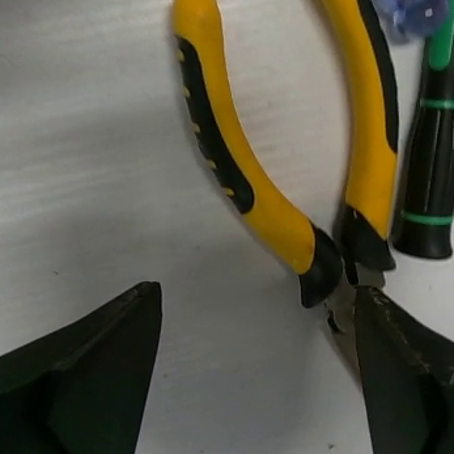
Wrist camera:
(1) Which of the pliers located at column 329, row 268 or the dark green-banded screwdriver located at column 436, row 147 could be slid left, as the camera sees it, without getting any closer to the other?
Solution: the pliers
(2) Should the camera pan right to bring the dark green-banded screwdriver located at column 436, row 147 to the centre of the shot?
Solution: yes
